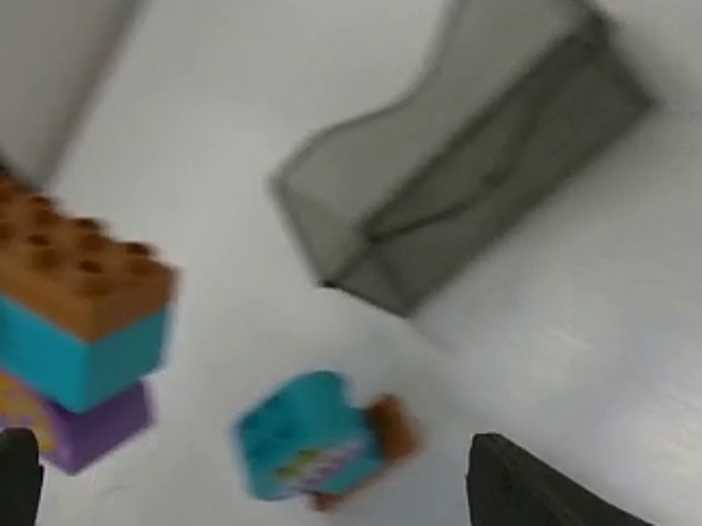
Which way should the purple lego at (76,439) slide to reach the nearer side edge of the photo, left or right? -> left
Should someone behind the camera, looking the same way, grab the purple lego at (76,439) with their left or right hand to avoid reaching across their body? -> left
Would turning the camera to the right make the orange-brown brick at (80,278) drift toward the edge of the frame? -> yes
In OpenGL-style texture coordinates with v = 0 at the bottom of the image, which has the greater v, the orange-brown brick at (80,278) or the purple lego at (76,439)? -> the orange-brown brick
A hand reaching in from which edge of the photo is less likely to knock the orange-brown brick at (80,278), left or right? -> right
